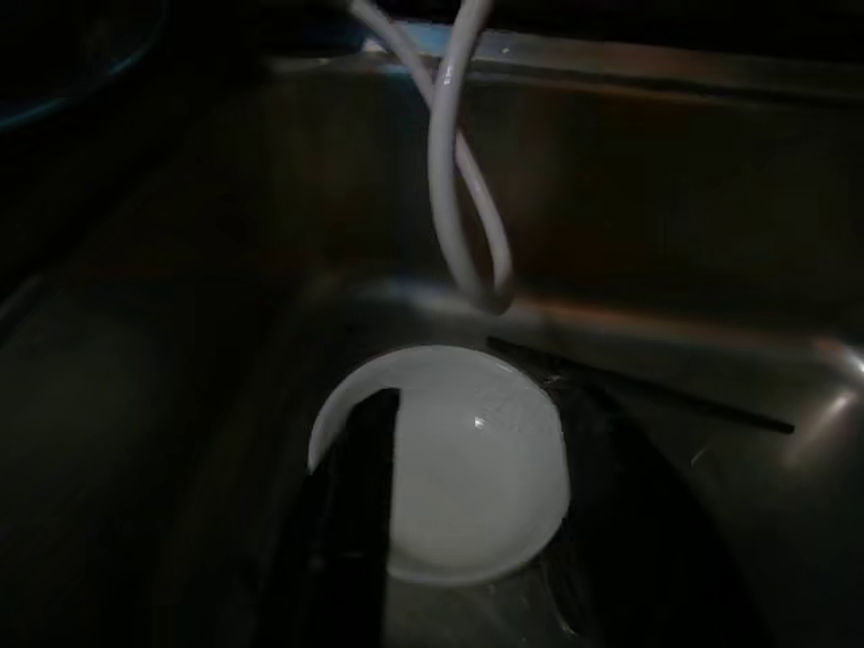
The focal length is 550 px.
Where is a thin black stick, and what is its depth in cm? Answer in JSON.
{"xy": [647, 390], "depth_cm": 38.9}
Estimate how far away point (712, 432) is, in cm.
37.5
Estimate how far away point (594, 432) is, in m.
0.090
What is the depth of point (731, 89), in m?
0.283
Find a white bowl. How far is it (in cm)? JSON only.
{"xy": [454, 459], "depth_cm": 33.5}
